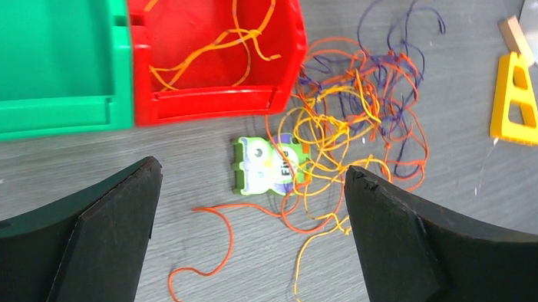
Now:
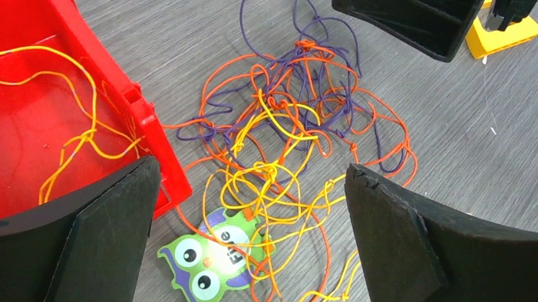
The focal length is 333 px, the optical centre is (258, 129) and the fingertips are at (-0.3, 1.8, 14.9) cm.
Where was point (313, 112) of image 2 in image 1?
[377, 106]
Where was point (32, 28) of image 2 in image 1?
out of view
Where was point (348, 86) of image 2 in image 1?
[405, 103]
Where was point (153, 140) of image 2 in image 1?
[293, 62]
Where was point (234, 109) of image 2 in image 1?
[330, 72]
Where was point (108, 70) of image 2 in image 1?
out of view
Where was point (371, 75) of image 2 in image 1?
[419, 105]
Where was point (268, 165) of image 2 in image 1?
[340, 122]
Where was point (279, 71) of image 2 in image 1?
[369, 65]
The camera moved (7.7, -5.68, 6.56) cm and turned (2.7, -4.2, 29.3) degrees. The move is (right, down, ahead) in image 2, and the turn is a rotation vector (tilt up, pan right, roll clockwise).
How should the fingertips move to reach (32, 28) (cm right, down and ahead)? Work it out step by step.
In image 1: out of view, so can't triangulate
Depth ≈ 24.0 cm
Right of the camera ≈ -16.5 cm
Down from the camera ≈ -7.4 cm
From the fingertips = (right, down, depth) - fingertips = (-16.5, -7.4, 24.0) - (-0.3, 1.8, 14.9) = (-16.2, -9.2, 9.1) cm
Between the fingers? no
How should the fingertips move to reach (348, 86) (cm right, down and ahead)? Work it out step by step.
In image 1: (405, 103)
Lens distortion: small
With the camera's turn undone = (405, 103) rotated by (-2.7, 4.2, -29.3) degrees = (404, 41)
Shift in x = 404 - 348 = 56 px
Pixels from centre = 404 - 258 = 146 px
Depth = (focal length · move right - pixels from centre · move ahead) / shift = (333 · 7.7 - 146 · 6.56) / 56 = (2564.1 - 957.76) / 56 = 1606.34 / 56 = 28.7 cm
Right of the camera = (x - centre x) · depth / focal length = (348 - 258) · 28.7 / 333 = 7.8 cm
Down from the camera = (y - centre y) · depth / focal length = (86 - 129) · 28.7 / 333 = -3.7 cm
From the fingertips = (right, down, depth) - fingertips = (7.8, -3.7, 28.7) - (-0.3, 1.8, 14.9) = (8.1, -5.5, 13.8) cm
Between the fingers? no
